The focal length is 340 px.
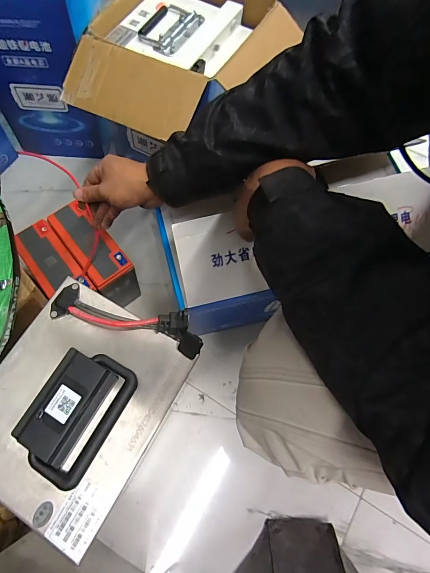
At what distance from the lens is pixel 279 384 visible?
32.7 cm

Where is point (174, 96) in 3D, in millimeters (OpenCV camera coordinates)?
(-65, -274, 487)

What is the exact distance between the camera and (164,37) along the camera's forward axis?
541mm

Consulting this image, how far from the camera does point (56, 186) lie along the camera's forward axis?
0.804m

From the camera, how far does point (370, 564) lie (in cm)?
60.8

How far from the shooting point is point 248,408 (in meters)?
0.353

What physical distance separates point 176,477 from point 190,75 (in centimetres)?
67.0

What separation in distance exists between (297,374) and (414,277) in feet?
0.402

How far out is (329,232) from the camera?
0.976 feet

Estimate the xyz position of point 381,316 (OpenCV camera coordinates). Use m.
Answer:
(0.112, 0.022, 0.261)

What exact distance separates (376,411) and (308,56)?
0.322 m

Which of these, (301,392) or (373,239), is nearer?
(373,239)

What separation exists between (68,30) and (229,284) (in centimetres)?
52.5

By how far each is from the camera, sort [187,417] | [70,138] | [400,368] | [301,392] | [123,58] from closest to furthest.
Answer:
1. [400,368]
2. [301,392]
3. [123,58]
4. [187,417]
5. [70,138]

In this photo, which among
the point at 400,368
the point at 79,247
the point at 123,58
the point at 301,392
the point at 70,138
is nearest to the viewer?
the point at 400,368

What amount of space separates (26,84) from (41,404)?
66.0cm

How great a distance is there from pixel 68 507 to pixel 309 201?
367 millimetres

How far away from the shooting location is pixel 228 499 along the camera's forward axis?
2.018 feet

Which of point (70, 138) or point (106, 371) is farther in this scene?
point (70, 138)

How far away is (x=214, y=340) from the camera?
714 millimetres

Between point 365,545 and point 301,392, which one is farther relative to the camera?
point 365,545

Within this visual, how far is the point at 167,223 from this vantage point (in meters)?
0.567

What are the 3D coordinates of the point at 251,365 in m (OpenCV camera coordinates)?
(0.032, 0.081, 0.355)
